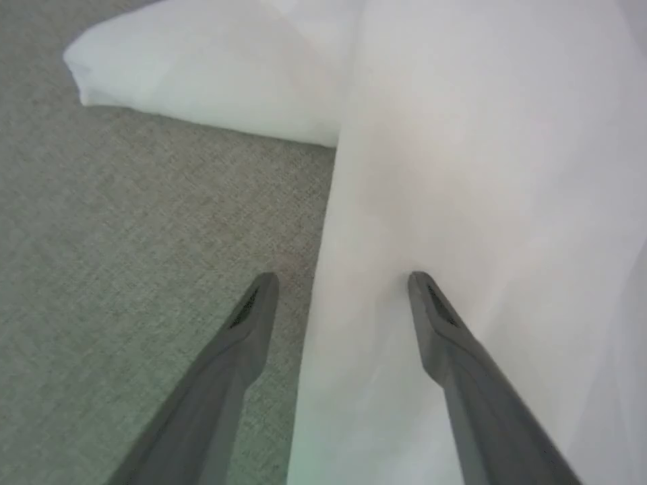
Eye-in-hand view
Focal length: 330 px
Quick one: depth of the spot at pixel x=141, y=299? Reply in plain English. Its depth is about 117 mm.
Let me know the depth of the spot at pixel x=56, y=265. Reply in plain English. The spot at pixel x=56, y=265 sits about 120 mm away.
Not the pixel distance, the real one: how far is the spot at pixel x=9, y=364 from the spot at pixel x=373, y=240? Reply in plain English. Somewhere around 126 mm.
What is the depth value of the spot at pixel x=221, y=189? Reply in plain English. Depth: 125 mm.
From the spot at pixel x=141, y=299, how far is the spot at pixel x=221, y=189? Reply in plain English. Approximately 46 mm.
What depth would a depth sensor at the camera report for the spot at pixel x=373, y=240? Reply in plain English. Around 118 mm.
